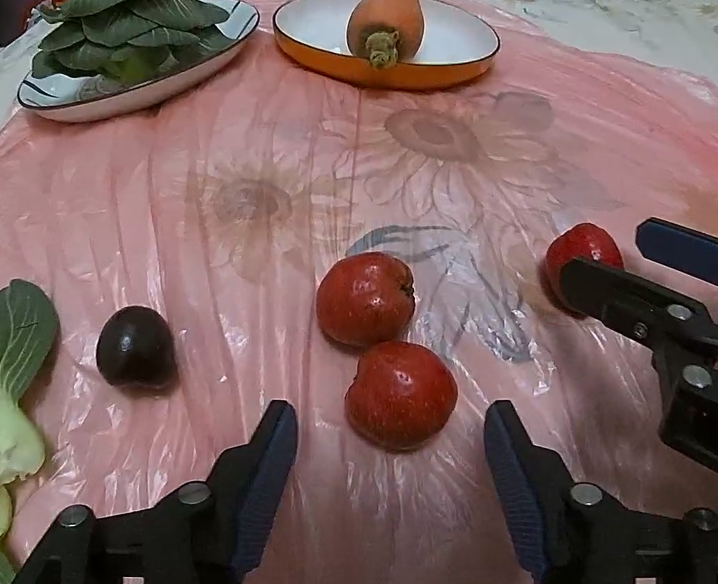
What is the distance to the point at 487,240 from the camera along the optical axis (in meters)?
0.176

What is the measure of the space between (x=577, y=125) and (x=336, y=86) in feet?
0.517

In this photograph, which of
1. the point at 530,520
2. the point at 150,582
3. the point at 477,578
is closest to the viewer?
the point at 150,582

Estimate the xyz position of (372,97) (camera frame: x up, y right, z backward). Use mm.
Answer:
(115, 7, -235)

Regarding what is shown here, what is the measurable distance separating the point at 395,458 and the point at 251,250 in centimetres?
9.2

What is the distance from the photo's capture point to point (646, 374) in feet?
0.472

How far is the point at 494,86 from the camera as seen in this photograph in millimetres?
263

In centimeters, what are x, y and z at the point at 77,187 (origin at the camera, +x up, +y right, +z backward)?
(5.2, -14.0, -17.4)

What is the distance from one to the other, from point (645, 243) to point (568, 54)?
0.815 feet

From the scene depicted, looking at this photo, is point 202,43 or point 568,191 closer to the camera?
point 568,191

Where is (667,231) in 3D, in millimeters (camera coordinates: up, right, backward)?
(26, 126, -142)

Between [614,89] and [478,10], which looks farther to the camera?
[478,10]

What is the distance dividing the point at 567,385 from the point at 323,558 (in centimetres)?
10.3

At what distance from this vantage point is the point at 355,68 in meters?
0.234

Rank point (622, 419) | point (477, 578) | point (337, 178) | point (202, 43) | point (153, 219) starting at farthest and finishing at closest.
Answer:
point (202, 43) → point (337, 178) → point (153, 219) → point (622, 419) → point (477, 578)

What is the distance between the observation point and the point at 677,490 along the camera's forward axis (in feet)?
0.382

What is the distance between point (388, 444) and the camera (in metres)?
0.126

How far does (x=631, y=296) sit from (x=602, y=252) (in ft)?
0.136

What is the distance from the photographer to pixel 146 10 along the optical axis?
18.8cm

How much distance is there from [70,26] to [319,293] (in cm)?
23.6

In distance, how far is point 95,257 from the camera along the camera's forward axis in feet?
0.495

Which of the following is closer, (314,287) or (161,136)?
(314,287)

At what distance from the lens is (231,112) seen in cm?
21.1
